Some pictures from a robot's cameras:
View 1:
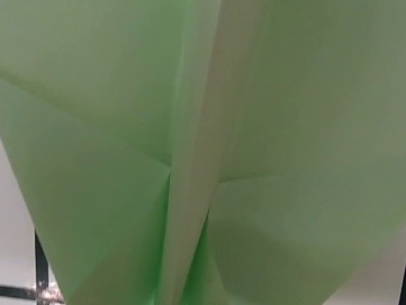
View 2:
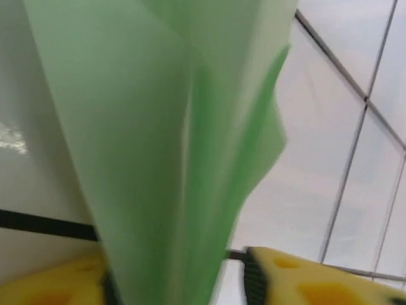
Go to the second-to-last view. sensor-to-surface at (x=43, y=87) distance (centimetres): 9.1
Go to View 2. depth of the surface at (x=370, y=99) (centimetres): 20.7
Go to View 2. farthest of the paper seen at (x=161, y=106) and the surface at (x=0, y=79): paper seen at (x=161, y=106)
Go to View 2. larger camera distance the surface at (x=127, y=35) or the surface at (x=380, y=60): surface at (x=380, y=60)
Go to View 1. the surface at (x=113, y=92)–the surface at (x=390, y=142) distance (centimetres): 6.2
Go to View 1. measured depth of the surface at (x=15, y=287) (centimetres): 12.5
